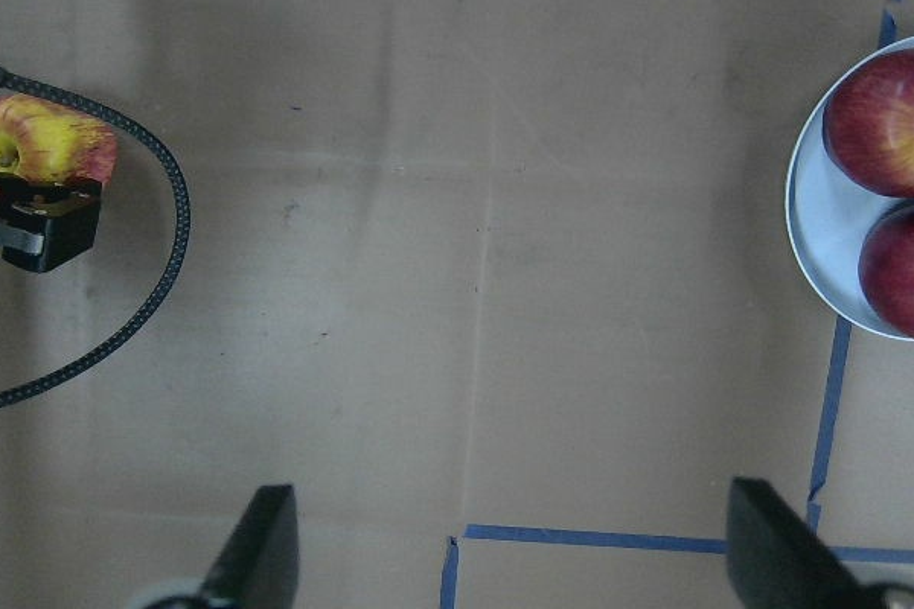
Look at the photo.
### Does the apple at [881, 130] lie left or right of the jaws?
Right.

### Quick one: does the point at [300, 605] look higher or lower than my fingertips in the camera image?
Lower.

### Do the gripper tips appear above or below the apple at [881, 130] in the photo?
Below.

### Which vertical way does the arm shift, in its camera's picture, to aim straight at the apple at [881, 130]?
Up.

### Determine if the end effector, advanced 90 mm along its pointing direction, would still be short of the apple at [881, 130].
Yes.

